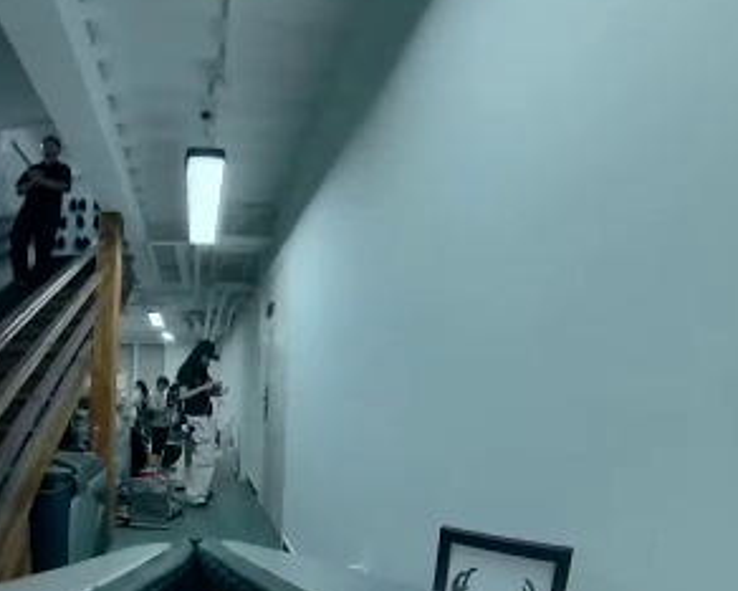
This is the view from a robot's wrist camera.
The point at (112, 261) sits 2.18 m from the camera.
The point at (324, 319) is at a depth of 1.96 m.
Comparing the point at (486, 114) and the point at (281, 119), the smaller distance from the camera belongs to the point at (486, 114).
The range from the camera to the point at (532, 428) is 0.75 m.
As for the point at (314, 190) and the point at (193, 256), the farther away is the point at (193, 256).
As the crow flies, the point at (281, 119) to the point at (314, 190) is 0.45 m.
